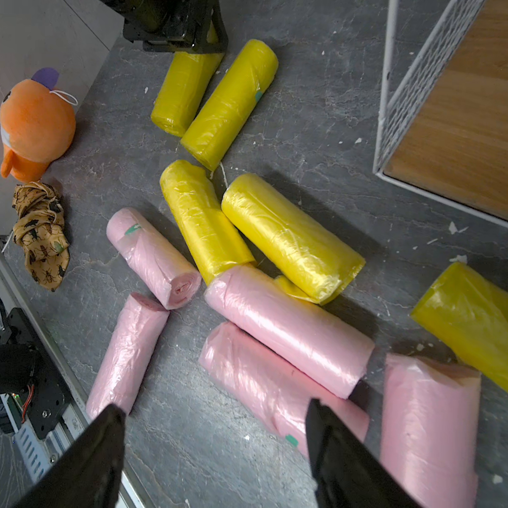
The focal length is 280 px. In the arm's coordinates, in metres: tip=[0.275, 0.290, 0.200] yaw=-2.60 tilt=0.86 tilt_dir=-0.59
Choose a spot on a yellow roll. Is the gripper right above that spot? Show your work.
Yellow roll: at (307, 252)
Going straight down, the gripper lands at: (306, 376)
Offset right in the picture ≈ 0.010 m
Offset up in the picture ≈ 0.091 m
Picture right, in the arm's axes = (cos(yaw), sin(yaw)) = (cos(-2.60), sin(-2.60)) = (-0.857, -0.516)
Picture up, in the arm's axes = (-sin(yaw), cos(yaw)) = (0.516, -0.857)
Move = offset right × picture right + offset up × picture up = 0.010 × (-0.857, -0.516) + 0.091 × (0.516, -0.857) = (0.038, -0.083) m
Goal = tip + move = (0.275, 0.290) + (0.038, -0.083) = (0.313, 0.207) m
Distance to move = √(0.038² + (-0.083)²) = 0.091 m
Lined up (within 0.02 m)? 0.091 ≥ 0.02, so no
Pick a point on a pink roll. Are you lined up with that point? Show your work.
Pink roll: at (301, 332)
Going straight down, the gripper lands at: (306, 376)
Offset right in the picture ≈ 0.000 m
Offset up in the picture ≈ 0.031 m
Picture right, in the arm's axes = (cos(yaw), sin(yaw)) = (cos(-2.60), sin(-2.60)) = (-0.857, -0.516)
Picture up, in the arm's axes = (-sin(yaw), cos(yaw)) = (0.516, -0.857)
Move = offset right × picture right + offset up × picture up = 0.000 × (-0.857, -0.516) + 0.031 × (0.516, -0.857) = (0.016, -0.027) m
Goal = tip + move = (0.275, 0.290) + (0.016, -0.027) = (0.291, 0.263) m
Distance to move = √(0.016² + (-0.027)²) = 0.031 m
Lined up (within 0.02 m)? 0.031 ≥ 0.02, so no
